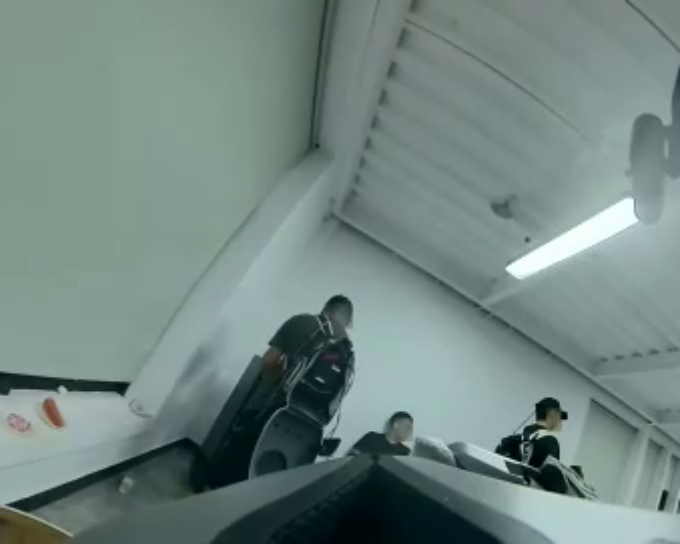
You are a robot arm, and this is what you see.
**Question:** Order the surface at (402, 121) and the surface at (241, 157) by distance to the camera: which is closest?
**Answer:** The surface at (241, 157).

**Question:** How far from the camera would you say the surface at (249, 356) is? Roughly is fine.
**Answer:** 2.8 m.

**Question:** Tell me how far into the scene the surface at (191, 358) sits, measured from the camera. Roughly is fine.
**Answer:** 1.7 m.

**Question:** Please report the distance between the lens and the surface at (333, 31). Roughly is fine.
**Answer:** 1.5 m.

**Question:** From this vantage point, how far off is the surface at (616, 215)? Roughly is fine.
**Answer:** 1.3 m.

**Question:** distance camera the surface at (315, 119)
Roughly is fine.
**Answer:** 2.1 m.

